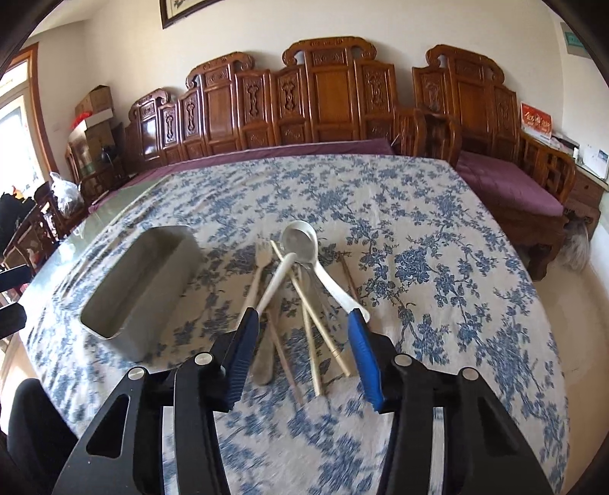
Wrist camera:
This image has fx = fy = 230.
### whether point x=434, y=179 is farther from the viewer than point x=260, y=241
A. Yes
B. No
A

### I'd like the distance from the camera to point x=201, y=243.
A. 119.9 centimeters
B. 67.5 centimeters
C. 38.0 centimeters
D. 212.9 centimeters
C

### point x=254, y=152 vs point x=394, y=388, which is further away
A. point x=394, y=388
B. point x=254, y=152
B

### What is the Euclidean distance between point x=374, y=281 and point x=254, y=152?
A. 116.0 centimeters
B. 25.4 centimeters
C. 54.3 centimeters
A

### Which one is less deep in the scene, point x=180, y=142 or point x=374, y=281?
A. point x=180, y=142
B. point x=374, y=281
B

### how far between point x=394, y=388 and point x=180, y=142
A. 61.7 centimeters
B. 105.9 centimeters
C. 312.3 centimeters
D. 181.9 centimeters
D

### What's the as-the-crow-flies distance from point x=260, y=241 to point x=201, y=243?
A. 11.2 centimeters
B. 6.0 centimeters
A

